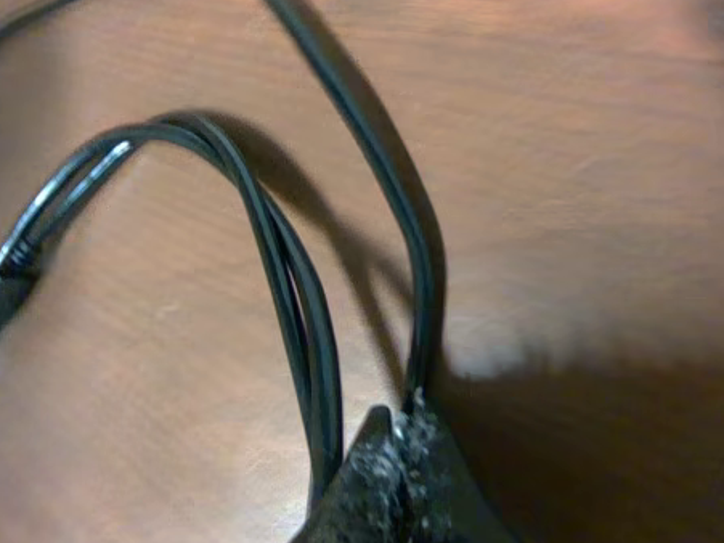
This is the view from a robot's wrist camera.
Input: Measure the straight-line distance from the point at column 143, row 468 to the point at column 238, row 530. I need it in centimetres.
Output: 3.2
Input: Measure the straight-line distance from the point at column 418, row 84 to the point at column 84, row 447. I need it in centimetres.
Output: 12.4
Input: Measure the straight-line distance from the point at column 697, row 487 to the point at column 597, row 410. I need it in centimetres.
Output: 1.8
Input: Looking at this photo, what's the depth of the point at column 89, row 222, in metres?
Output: 0.156
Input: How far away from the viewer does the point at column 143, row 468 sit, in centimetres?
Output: 12.9
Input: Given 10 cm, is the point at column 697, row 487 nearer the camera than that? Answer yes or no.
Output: yes
